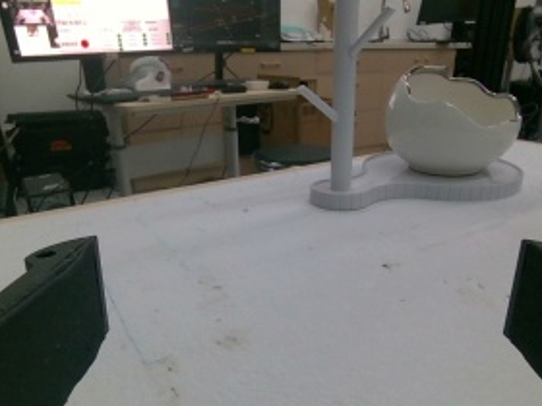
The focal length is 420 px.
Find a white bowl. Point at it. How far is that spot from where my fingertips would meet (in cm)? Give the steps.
Where the fingertips would meet: at (299, 259), depth ≈ 11.4 cm
White bowl: at (451, 120), depth ≈ 39.5 cm
Ahead = object depth − fingertip depth = 39.5 − 11.4 = 28.1 cm
Right of the fingertips ≈ 16.8 cm
Down from the fingertips ≈ -11.2 cm
Total distance = √(ahead² + right² + down²) = √(28.1² + 16.8² + (-11.2)²) = 34.6 cm
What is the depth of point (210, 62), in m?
2.15
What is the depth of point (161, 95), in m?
1.52
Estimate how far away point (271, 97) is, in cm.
161.5
